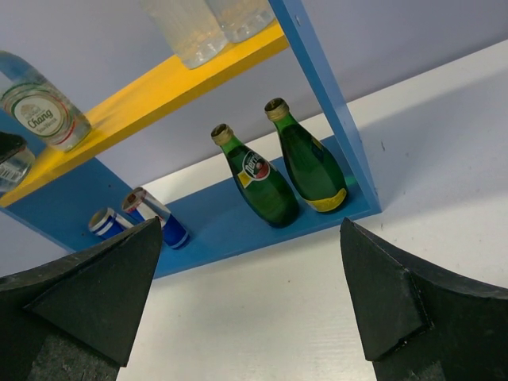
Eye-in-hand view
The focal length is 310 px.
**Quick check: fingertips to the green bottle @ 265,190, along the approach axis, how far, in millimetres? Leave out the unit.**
204

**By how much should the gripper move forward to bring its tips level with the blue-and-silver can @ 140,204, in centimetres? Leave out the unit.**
23.4

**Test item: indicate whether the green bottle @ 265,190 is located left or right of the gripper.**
right

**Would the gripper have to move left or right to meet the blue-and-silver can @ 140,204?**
left

